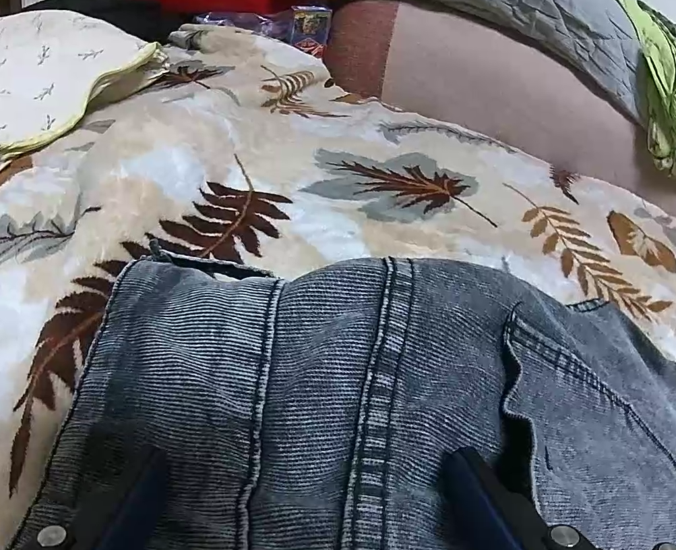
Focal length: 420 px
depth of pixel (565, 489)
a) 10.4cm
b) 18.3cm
a
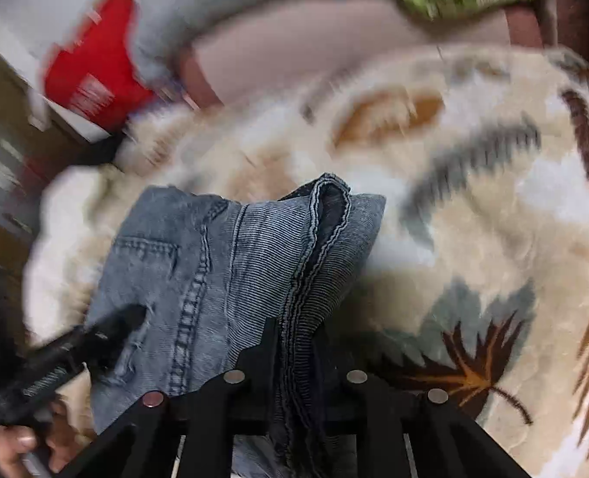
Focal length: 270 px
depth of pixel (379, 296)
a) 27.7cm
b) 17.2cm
b
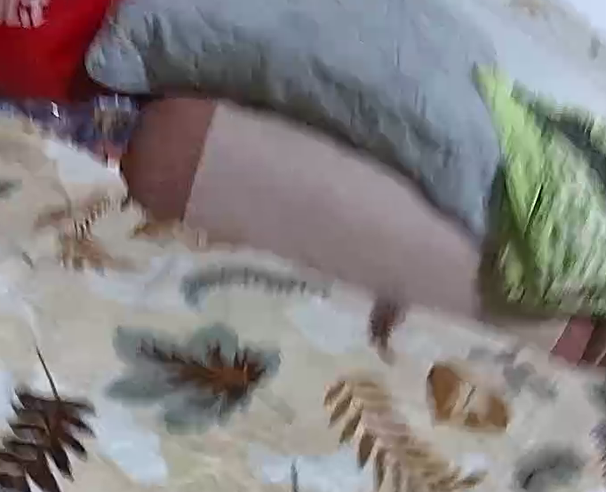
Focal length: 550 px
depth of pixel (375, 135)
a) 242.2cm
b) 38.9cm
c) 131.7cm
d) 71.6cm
d
